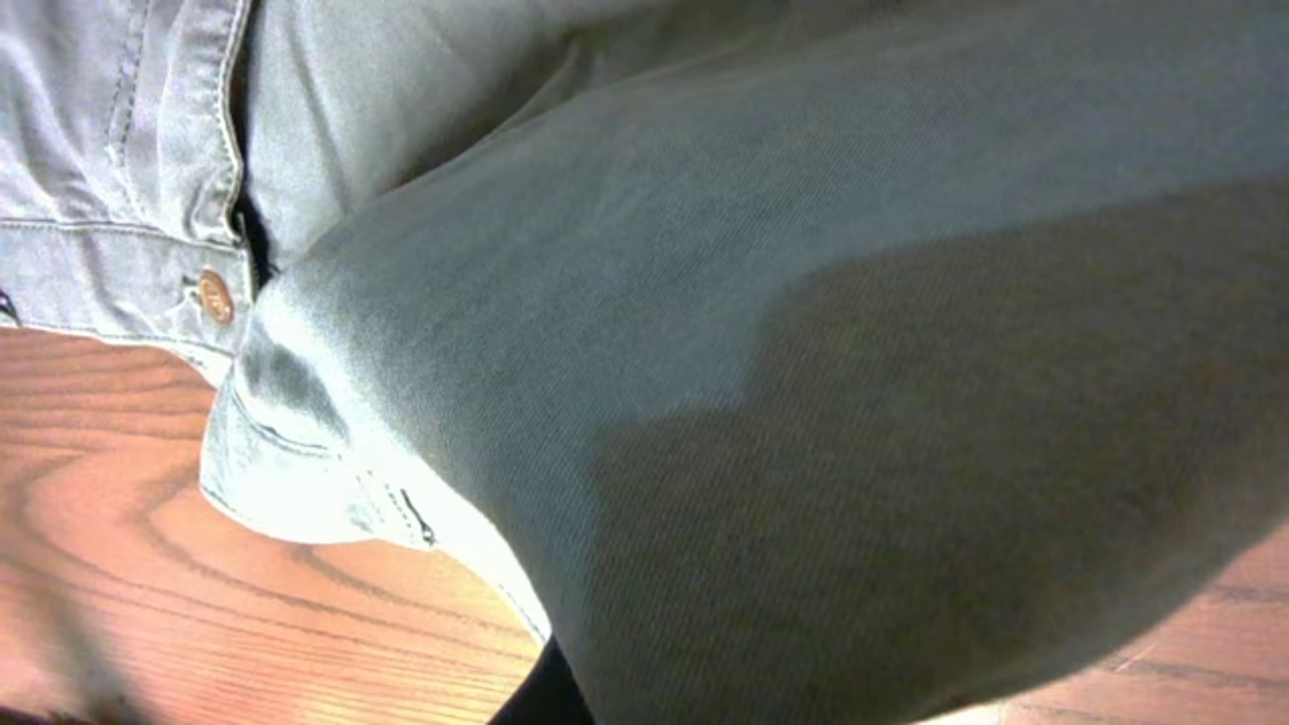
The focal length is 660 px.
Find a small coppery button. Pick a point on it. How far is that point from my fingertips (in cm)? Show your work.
Where the fingertips would meet: pixel (637, 599), depth ≈ 9.5 cm
Small coppery button: pixel (216, 301), depth ≈ 19.8 cm
Forward = object depth - fingertip depth = 19.8 - 9.5 = 10.3 cm
Right of the fingertips ≈ -12.9 cm
Down from the fingertips ≈ -5.3 cm
Total distance = √(forward² + right² + down²) = √(10.3² + (-12.9)² + (-5.3)²) = 17.3 cm
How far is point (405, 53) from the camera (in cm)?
15.1
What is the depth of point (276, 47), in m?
0.162
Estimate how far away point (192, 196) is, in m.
0.186
